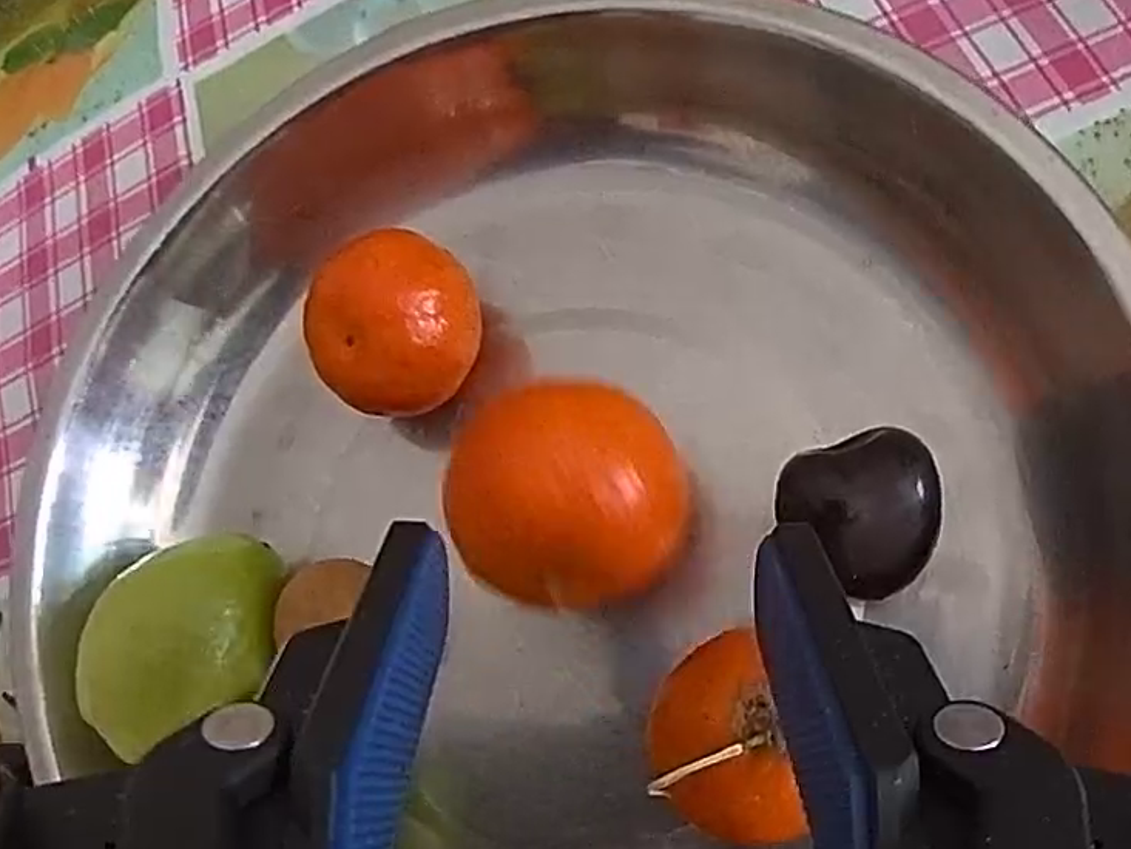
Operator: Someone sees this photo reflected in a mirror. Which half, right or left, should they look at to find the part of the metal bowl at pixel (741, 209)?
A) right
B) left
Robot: B
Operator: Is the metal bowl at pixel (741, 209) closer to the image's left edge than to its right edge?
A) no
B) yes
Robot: A
